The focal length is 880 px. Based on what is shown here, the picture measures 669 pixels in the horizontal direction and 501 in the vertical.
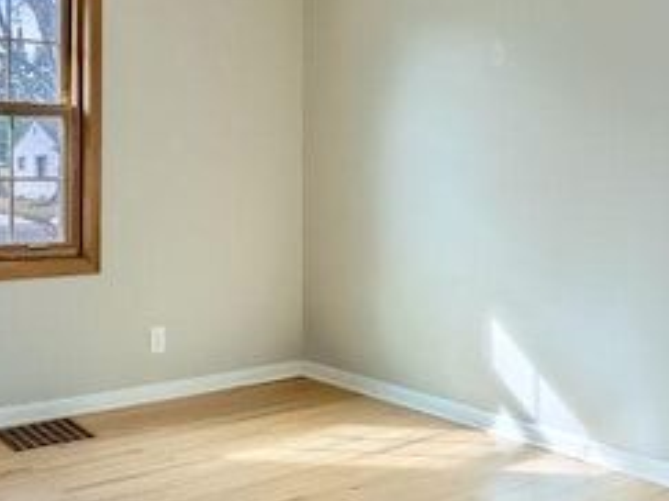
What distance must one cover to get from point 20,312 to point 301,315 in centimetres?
166

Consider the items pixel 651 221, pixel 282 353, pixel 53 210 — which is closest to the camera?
pixel 651 221

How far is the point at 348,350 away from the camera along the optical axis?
477 cm

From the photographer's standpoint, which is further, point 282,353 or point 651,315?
point 282,353

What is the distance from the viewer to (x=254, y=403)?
4412 millimetres

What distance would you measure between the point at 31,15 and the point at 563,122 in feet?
7.88

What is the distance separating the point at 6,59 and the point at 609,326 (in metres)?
2.79

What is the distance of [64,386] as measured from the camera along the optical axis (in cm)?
407

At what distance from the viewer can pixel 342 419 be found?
164 inches

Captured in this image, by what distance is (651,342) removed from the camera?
3.48m

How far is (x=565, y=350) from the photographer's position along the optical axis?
12.3ft

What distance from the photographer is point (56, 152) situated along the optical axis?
403cm

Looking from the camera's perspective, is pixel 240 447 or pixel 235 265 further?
pixel 235 265

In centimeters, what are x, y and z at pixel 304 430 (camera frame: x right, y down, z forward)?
(-15, 78, 399)

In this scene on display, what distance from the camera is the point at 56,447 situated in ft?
11.9

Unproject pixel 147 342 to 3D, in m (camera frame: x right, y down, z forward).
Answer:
(-0.94, 0.45, 4.35)

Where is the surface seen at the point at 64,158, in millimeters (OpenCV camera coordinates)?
(-1288, -439, 4051)

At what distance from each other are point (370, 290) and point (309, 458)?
119cm

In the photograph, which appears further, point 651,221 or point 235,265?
point 235,265

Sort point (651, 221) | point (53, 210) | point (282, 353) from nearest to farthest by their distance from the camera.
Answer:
point (651, 221)
point (53, 210)
point (282, 353)

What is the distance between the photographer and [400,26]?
14.1 ft

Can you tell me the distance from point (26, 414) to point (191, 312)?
0.97 m

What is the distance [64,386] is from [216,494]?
122 centimetres
